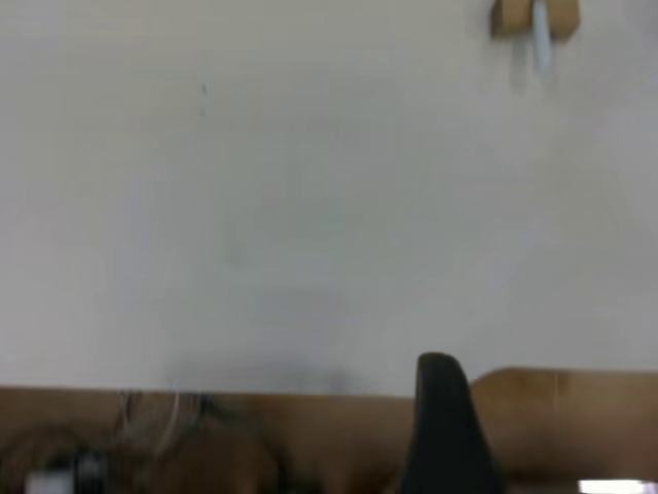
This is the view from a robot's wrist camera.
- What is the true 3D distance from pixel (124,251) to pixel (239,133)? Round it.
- 12 centimeters.
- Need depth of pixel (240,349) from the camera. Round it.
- 45 centimeters.
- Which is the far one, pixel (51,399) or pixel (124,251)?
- Pixel (51,399).
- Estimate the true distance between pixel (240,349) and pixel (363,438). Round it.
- 92 centimeters.
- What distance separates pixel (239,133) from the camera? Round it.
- 48 centimeters.
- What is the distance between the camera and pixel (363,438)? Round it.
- 130 centimeters.
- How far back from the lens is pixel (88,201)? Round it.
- 46 centimeters.
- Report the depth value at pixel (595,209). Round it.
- 48 centimeters.
